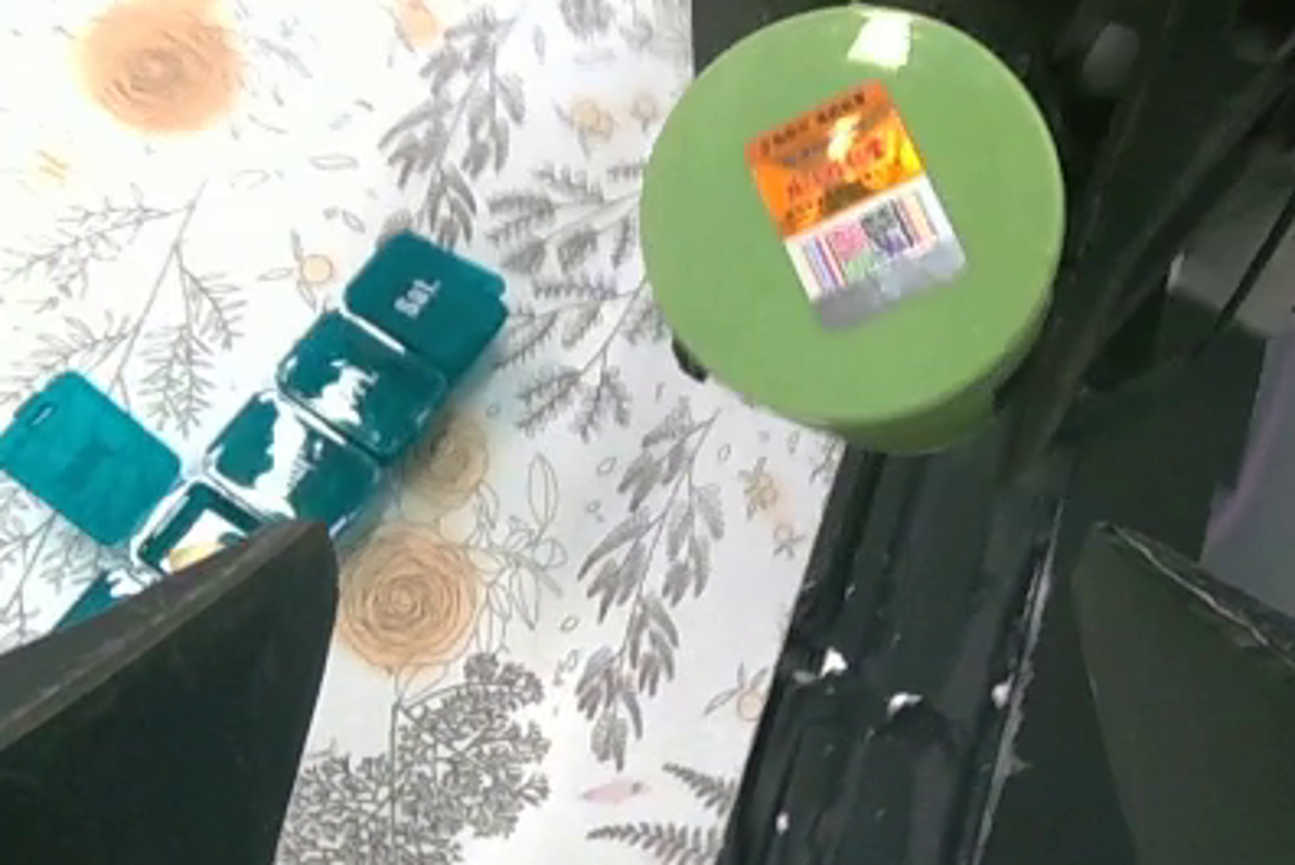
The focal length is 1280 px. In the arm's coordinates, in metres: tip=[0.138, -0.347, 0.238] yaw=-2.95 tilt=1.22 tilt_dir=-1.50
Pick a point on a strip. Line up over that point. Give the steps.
Strip: at (256, 442)
Going straight down, the gripper lands at: (469, 711)
Offset right in the picture ≈ -0.062 m
Offset up in the picture ≈ 0.064 m
Picture right, in the arm's axes = (cos(yaw), sin(yaw)) = (cos(-2.95), sin(-2.95)) = (-0.982, -0.190)
Picture up, in the arm's axes = (-sin(yaw), cos(yaw)) = (0.190, -0.982)
Move = offset right × picture right + offset up × picture up = -0.062 × (-0.982, -0.190) + 0.064 × (0.190, -0.982) = (0.073, -0.051) m
New position = tip + move = (0.138, -0.347) + (0.073, -0.051) = (0.211, -0.398) m
Length of the move = √(0.073² + (-0.051)²) = 0.089 m
Lined up to begin with (within 0.02 m)? 0.089 ≥ 0.02, so no
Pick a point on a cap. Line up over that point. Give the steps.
Cap: at (849, 220)
Going straight down, the gripper lands at: (469, 711)
Offset right in the picture ≈ 0.011 m
Offset up in the picture ≈ 0.038 m
Picture right, in the arm's axes = (cos(yaw), sin(yaw)) = (cos(-2.95), sin(-2.95)) = (-0.982, -0.190)
Picture up, in the arm's axes = (-sin(yaw), cos(yaw)) = (0.190, -0.982)
Move = offset right × picture right + offset up × picture up = 0.011 × (-0.982, -0.190) + 0.038 × (0.190, -0.982) = (-0.004, -0.039) m
New position = tip + move = (0.138, -0.347) + (-0.004, -0.039) = (0.134, -0.386) m
Length of the move = √((-0.004)² + (-0.039)²) = 0.039 m
Lined up to begin with (within 0.02 m)? 0.039 ≥ 0.02, so no
